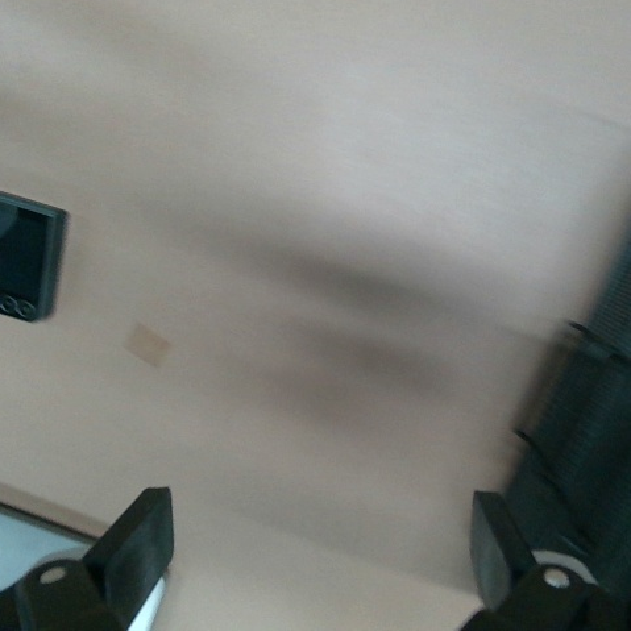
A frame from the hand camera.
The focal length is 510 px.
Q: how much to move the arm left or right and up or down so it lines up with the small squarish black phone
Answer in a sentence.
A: The in-plane displacement between the gripper axis and the small squarish black phone amounts to 23.7 centimetres to the left and 8.3 centimetres up.
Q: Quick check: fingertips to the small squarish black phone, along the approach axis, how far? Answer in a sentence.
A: The remaining forward travel before the fingers are even with the small squarish black phone is 20.6 centimetres.
